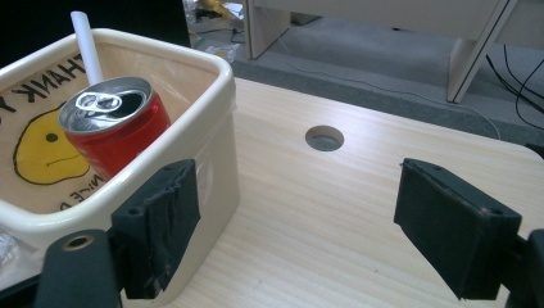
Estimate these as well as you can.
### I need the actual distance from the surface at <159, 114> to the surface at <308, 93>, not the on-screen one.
4.7 feet

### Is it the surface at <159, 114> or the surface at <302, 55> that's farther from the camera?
The surface at <302, 55>.

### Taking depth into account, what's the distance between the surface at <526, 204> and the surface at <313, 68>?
I get 5.0 feet.

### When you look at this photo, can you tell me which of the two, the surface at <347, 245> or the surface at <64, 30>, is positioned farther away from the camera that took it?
The farther one is the surface at <64, 30>.

